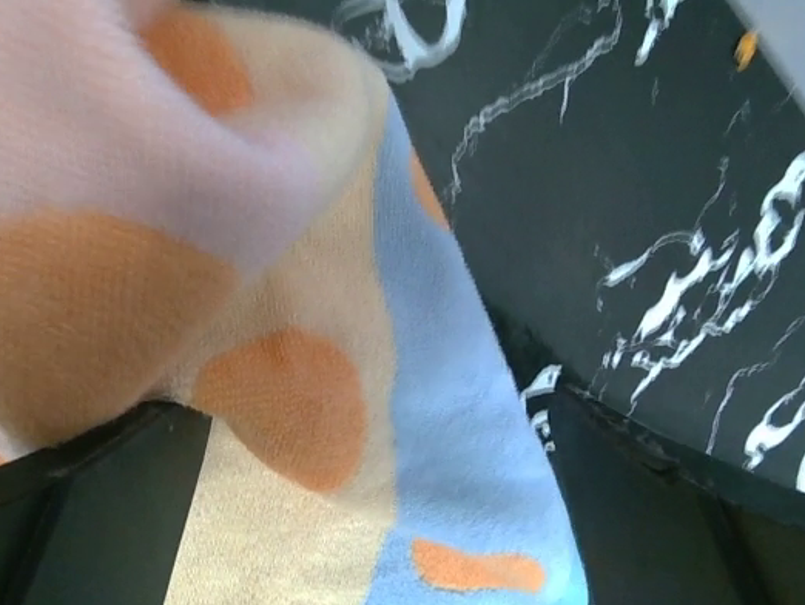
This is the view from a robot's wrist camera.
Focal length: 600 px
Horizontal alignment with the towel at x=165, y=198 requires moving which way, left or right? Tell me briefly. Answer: Left, I think.
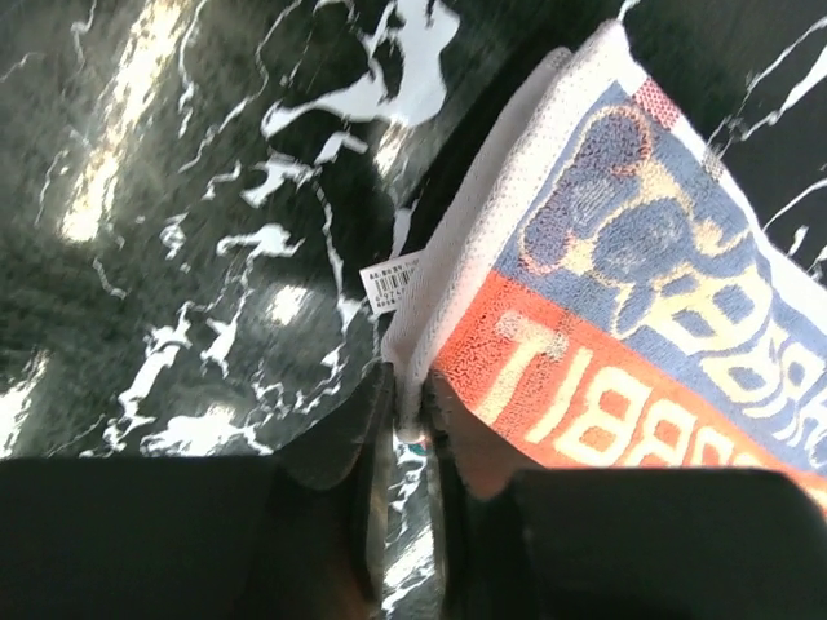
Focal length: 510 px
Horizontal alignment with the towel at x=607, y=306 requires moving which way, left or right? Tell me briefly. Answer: Right, I think.
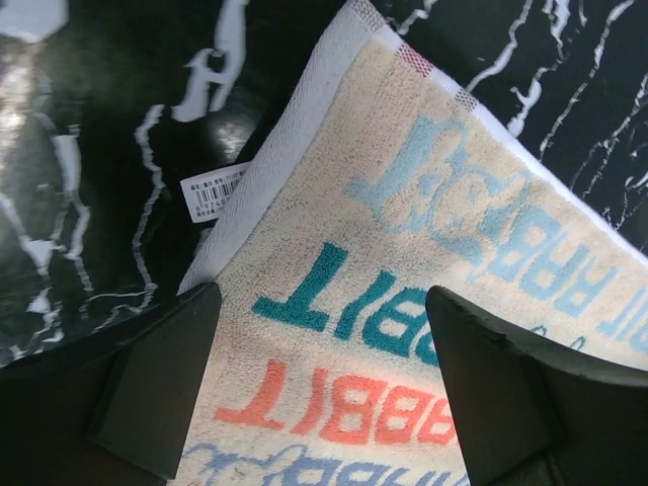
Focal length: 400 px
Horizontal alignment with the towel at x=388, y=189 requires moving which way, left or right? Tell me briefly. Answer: Right, I think.
